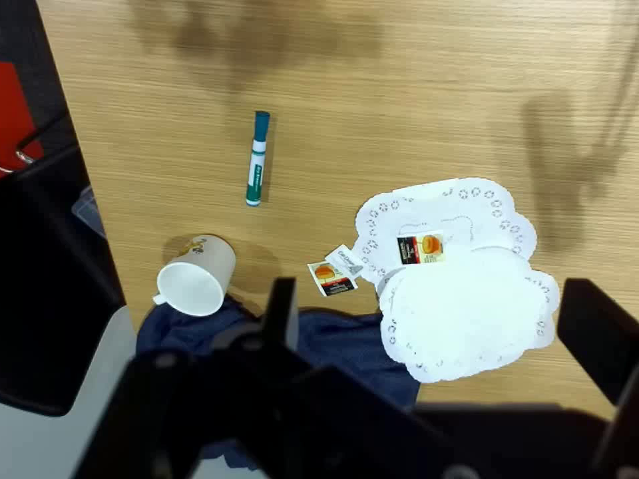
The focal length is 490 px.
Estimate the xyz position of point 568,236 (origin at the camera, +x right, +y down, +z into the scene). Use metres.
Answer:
(0.328, -0.004, 0.631)

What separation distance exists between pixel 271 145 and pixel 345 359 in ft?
1.153

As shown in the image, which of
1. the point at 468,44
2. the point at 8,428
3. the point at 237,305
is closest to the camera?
the point at 468,44

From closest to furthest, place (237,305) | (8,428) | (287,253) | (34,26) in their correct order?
1. (287,253)
2. (237,305)
3. (8,428)
4. (34,26)

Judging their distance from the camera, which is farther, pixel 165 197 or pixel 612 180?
pixel 165 197

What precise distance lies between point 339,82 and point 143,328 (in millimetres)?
535

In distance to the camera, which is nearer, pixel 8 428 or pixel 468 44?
pixel 468 44

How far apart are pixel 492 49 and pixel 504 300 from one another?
0.356 m

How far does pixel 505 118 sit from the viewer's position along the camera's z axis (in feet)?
1.836

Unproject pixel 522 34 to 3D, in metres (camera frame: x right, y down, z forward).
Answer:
(0.213, -0.216, 0.506)

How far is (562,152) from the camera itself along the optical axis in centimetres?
57.0

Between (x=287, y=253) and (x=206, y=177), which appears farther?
(x=287, y=253)

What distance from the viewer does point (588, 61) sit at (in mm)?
510

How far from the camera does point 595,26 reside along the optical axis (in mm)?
491

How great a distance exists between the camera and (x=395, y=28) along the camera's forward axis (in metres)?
0.525

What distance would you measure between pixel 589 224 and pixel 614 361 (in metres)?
0.561

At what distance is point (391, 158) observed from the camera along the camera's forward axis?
0.612 meters

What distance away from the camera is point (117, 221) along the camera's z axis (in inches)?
29.34

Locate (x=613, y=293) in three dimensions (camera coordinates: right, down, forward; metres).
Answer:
(0.410, 0.075, 0.667)

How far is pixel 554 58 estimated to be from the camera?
514mm

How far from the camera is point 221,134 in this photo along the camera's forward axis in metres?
0.635

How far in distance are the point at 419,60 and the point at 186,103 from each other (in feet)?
0.950

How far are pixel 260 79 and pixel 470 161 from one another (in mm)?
273
